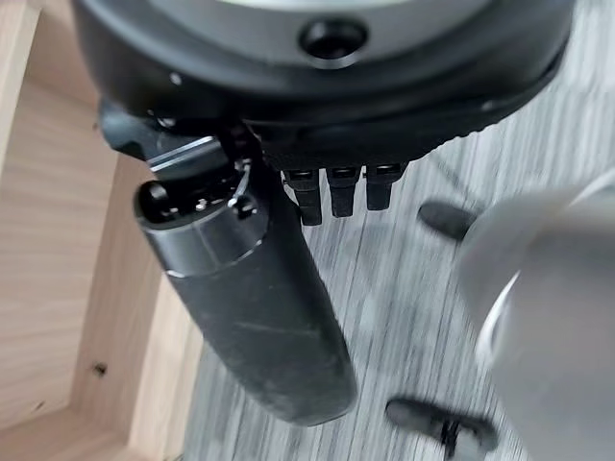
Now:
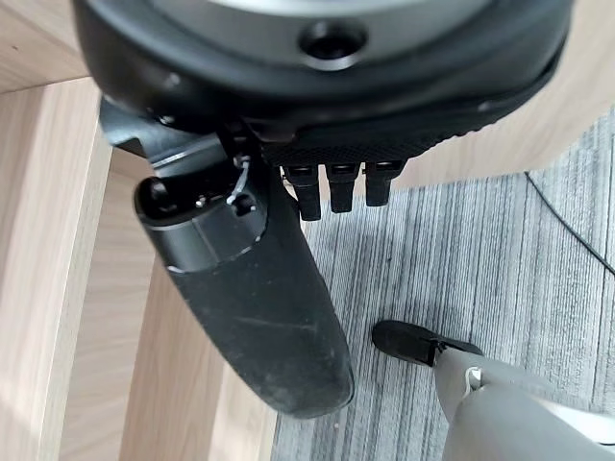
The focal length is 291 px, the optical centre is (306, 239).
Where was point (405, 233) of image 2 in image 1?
hidden
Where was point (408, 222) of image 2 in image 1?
hidden
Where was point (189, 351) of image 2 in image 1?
[126, 268]
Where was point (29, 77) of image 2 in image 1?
out of view
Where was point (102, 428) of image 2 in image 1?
[47, 324]
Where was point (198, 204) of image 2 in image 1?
on the gripper
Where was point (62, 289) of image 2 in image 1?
out of view
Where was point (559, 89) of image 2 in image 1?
hidden
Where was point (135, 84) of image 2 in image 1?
on the gripper
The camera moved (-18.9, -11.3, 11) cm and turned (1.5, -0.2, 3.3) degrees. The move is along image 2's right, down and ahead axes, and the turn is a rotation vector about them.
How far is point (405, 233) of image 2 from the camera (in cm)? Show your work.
In image 1: hidden, so can't triangulate
Depth ≈ 58.5 cm
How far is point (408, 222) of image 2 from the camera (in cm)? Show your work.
In image 1: hidden, so can't triangulate
Depth ≈ 58.6 cm
